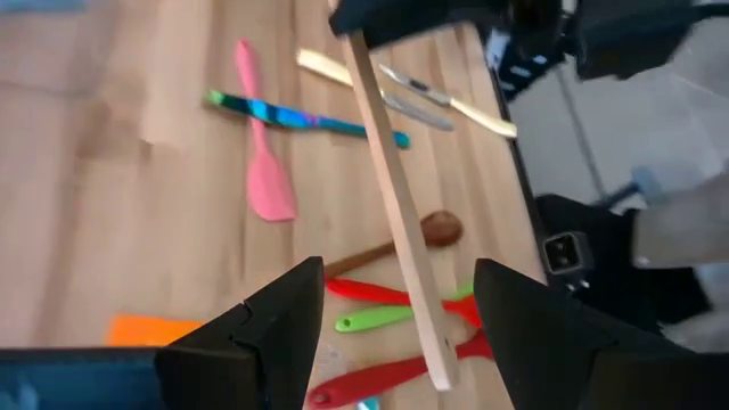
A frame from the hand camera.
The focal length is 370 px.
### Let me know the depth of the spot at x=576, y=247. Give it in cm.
~42.6 centimetres

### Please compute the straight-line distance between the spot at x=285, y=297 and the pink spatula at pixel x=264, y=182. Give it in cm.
~27.9 centimetres

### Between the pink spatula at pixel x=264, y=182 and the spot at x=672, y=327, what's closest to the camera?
The pink spatula at pixel x=264, y=182

